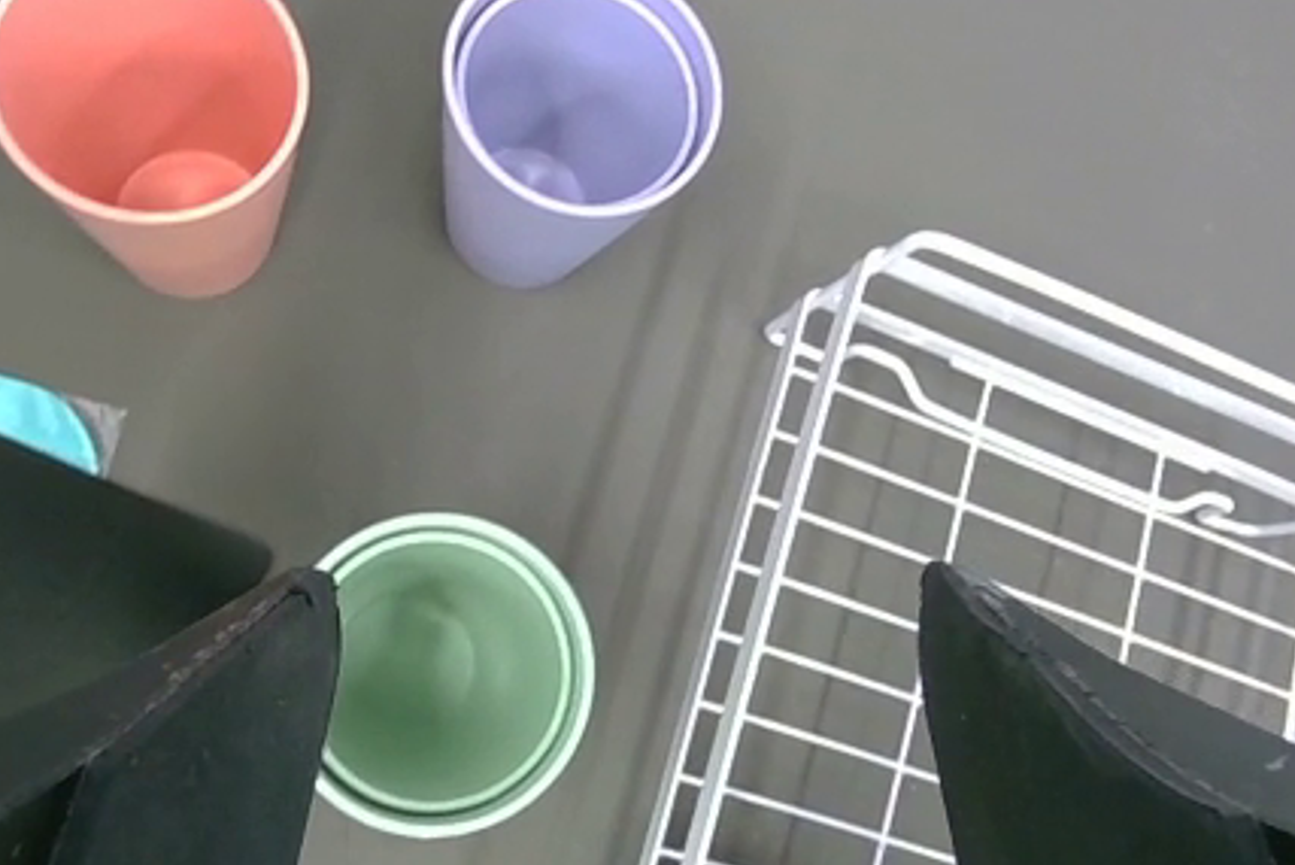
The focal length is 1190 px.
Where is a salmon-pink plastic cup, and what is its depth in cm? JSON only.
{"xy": [147, 77], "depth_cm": 40.0}
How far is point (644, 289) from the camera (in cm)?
49.2
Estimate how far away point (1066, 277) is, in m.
0.540
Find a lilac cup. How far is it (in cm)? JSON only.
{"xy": [583, 77], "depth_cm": 41.6}
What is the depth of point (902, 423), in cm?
51.1
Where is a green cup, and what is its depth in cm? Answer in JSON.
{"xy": [462, 705], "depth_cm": 44.5}
